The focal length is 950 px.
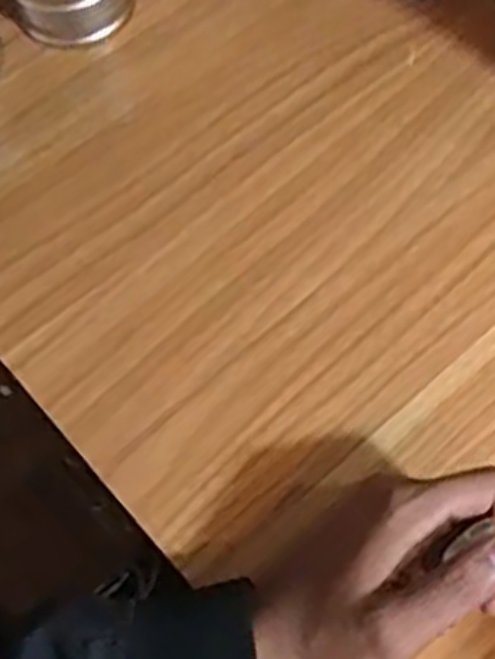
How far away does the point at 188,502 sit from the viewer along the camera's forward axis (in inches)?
18.92

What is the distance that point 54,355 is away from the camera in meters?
0.518

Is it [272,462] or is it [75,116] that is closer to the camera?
[272,462]

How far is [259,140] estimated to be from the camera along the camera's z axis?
56.7 cm

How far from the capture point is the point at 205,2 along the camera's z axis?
2.013 ft

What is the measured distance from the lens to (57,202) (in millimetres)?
555

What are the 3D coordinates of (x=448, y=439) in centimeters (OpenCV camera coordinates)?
(10.3, 5.6, 48.3)

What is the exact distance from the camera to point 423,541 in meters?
0.389

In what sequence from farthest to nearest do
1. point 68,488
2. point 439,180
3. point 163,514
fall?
point 68,488 > point 439,180 > point 163,514

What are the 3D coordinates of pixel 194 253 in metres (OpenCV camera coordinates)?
(-0.029, -0.043, 0.538)

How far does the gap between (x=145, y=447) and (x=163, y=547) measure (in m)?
0.052

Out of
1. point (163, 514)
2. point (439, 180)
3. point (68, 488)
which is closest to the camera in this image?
point (163, 514)

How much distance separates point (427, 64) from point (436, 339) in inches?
7.34

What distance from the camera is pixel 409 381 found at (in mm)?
499

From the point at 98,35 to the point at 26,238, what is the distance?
0.147m

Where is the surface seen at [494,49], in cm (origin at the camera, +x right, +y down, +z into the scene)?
(15.4, -17.5, 58.2)

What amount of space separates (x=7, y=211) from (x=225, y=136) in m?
0.132

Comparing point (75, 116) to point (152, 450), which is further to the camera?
point (75, 116)

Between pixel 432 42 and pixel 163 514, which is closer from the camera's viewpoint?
pixel 163 514

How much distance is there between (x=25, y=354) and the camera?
51.9cm

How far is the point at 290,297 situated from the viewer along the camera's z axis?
0.522m

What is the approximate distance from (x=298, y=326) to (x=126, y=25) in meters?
0.236

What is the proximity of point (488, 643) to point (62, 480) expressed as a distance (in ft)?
1.903
